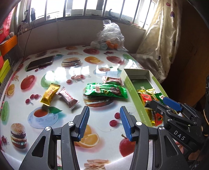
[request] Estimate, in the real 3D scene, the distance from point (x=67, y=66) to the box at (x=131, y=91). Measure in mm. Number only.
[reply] 276
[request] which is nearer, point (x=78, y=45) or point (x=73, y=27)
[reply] point (x=73, y=27)
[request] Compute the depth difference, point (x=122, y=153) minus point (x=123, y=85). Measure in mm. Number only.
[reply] -136
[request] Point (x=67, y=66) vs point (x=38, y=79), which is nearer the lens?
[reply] point (x=38, y=79)
